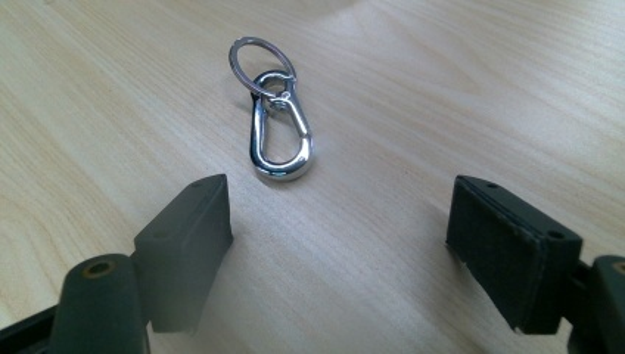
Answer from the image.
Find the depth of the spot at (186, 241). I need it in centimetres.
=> 6.4 centimetres
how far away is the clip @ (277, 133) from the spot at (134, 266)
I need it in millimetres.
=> 78 millimetres
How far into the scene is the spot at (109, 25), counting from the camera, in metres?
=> 0.161 metres
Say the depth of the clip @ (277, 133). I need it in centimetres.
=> 12.8 centimetres
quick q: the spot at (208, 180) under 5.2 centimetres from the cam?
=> no
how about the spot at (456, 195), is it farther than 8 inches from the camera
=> no
